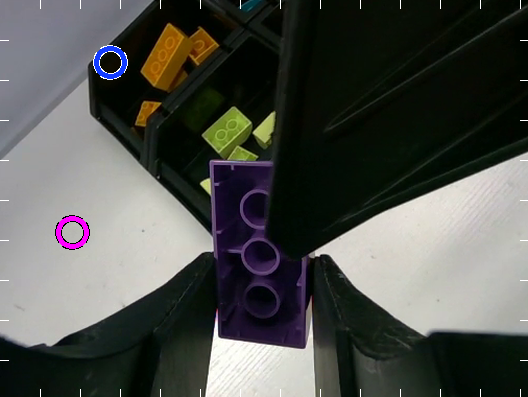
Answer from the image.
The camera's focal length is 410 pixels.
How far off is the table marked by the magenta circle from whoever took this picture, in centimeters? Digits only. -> 47.9
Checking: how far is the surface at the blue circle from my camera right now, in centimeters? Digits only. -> 45.9
